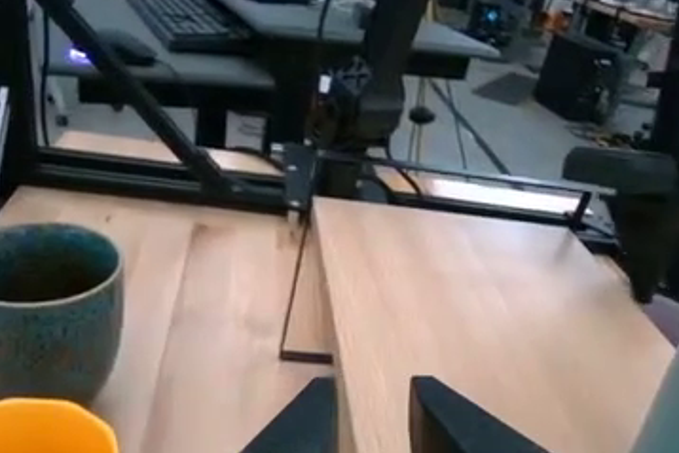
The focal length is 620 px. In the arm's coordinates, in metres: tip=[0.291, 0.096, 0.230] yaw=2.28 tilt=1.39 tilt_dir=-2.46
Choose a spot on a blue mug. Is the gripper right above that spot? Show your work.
Blue mug: pixel (29, 279)
Going straight down, the gripper lands: below the image
Offset right in the image ≈ -0.185 m
Offset up in the image ≈ 0.272 m
Image right, in the arm's axes = (cos(yaw), sin(yaw)) = (cos(2.28), sin(2.28)) = (-0.651, 0.759)
Image up, in the arm's axes = (-sin(yaw), cos(yaw)) = (-0.759, -0.651)
Move = offset right * image right + offset up * image up = -0.185 * (-0.651, 0.759) + 0.272 * (-0.759, -0.651) = (-0.086, -0.317) m
Target = tip + move = (0.291, 0.096) + (-0.086, -0.317) = (0.205, -0.221) m
Distance to move = sqrt((-0.086)^2 + (-0.317)^2) = 0.328 m
Lined up (within 0.02 m)? 0.328 >= 0.02, so no
